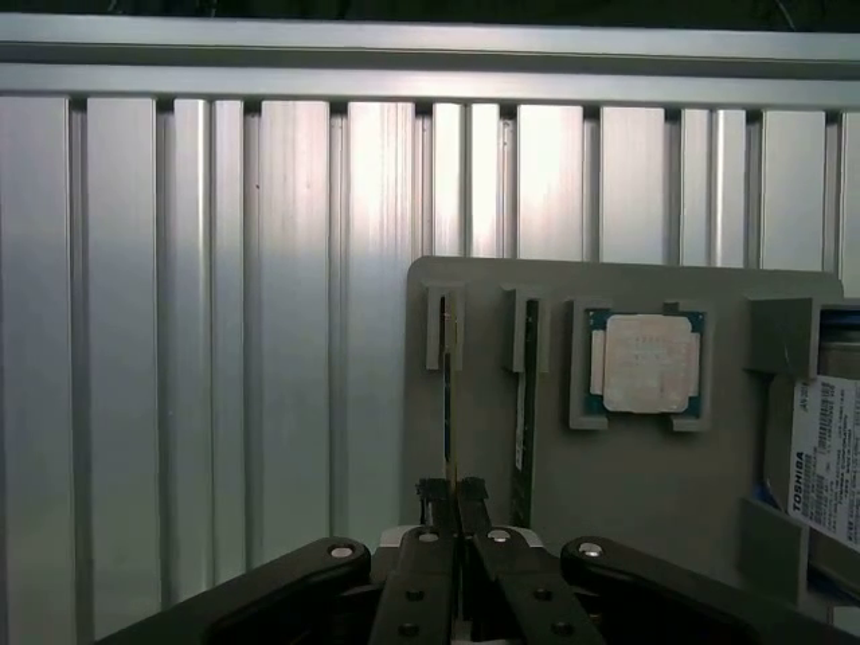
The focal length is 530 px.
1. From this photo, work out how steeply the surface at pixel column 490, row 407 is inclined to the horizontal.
1°.
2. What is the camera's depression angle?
88°.
